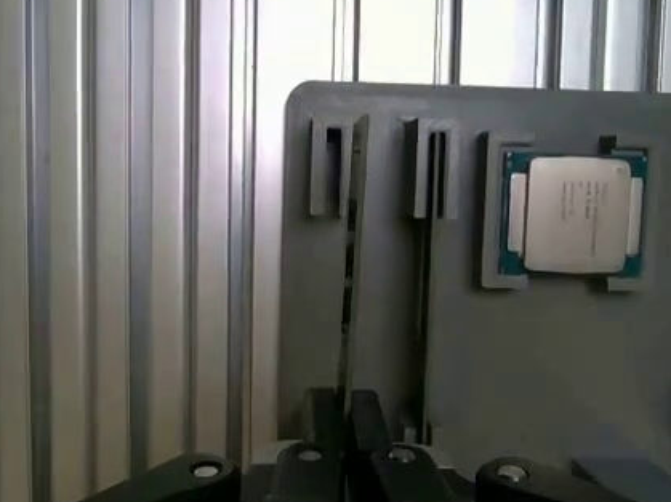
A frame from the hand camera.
Say the depth of pixel (303, 138). Give it in inches.

Roughly 9.3 in.

How far back from the lens is pixel (582, 189) in inches?

Roughly 9.2 in.

From where this photo was taken, how far away is pixel (631, 418) in inches?

Roughly 10.2 in.

what depth is pixel (415, 3) at
Give it in inches.

Roughly 9.6 in.

how far away is pixel (527, 109) from the camera in this shot
Give it in inches.

Roughly 9.6 in.

How far back from the lens is pixel (116, 122) in inches?

Roughly 9.3 in.

What's the z-distance of pixel (76, 472) from the camera in inches?

Roughly 9.8 in.

